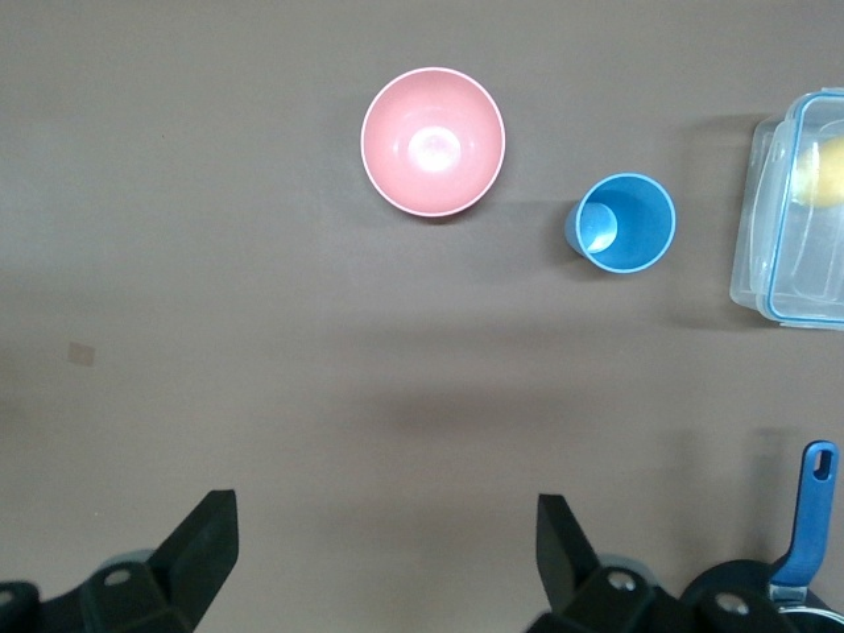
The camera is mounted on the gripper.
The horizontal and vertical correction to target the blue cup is two hundred fifteen millimetres to the right and one hundred fourteen millimetres up.
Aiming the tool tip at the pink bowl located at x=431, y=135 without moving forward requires twenty-one millimetres to the right and two hundred three millimetres up.
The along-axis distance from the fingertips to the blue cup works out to three hundred sixty-six millimetres.
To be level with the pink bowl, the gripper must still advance three hundred seventy-nine millimetres.
